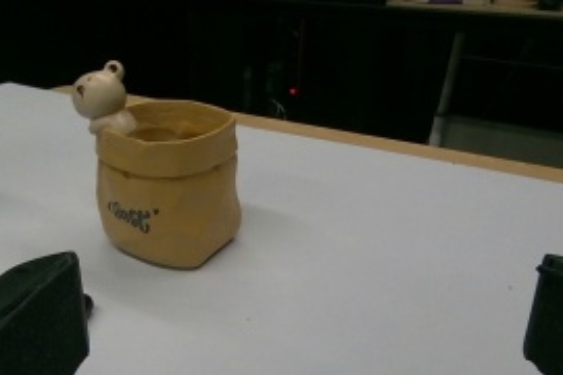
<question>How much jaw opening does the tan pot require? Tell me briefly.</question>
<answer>Best guess: 7.5 centimetres.</answer>
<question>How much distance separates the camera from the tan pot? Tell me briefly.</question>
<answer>The tan pot sits about 22.2 centimetres away.</answer>
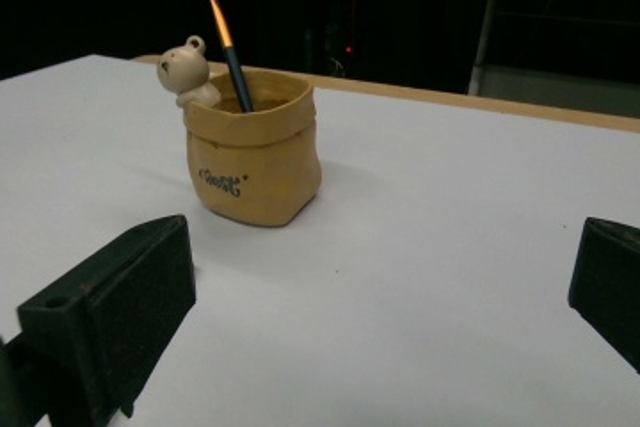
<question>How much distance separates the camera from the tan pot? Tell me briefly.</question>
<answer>The tan pot sits about 20.9 centimetres away.</answer>
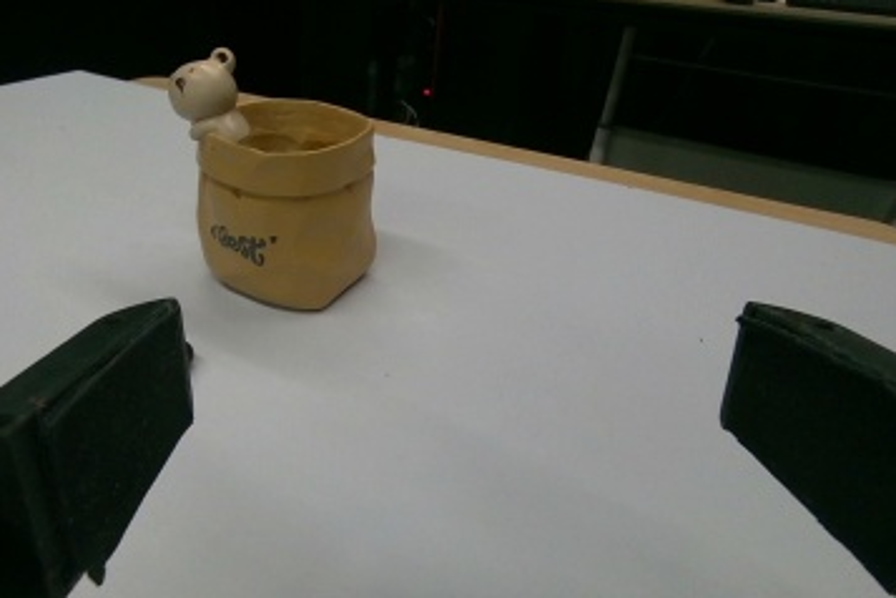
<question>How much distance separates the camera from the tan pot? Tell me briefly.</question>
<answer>The tan pot sits about 21.4 centimetres away.</answer>
